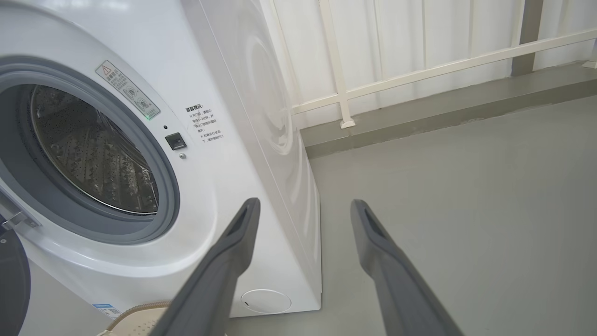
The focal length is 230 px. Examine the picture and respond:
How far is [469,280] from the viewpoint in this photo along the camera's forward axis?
0.453 m

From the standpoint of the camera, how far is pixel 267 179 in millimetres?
339

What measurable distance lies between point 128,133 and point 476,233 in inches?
28.31

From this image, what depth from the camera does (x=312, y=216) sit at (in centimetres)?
60.1

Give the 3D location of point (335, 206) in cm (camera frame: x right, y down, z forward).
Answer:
(11.6, 13.9, 76.1)

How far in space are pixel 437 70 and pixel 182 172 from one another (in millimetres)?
1060

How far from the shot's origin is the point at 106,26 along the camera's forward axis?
22.2 centimetres

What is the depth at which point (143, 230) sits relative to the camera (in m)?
0.409

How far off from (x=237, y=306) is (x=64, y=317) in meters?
0.565

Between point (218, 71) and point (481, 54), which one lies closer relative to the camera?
point (218, 71)

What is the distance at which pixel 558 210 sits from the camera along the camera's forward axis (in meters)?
0.504

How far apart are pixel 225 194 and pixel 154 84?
0.534 ft

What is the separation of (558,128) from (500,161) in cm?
27.3

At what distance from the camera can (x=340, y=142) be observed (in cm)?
100.6

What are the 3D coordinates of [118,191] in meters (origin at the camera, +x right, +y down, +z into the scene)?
(-0.514, 0.075, 0.622)

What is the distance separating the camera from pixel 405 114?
100.9 cm

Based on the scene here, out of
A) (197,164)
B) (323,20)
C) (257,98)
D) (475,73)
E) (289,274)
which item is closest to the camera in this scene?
(197,164)

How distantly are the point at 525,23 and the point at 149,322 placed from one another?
5.256 feet

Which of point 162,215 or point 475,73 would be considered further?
point 475,73

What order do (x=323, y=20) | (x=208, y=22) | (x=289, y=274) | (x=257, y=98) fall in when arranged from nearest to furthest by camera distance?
(x=208, y=22) → (x=257, y=98) → (x=289, y=274) → (x=323, y=20)

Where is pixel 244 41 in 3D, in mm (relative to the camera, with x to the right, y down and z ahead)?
(-89, -195, 354)

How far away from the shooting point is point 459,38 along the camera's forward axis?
3.002 ft

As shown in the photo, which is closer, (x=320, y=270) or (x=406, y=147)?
(x=320, y=270)
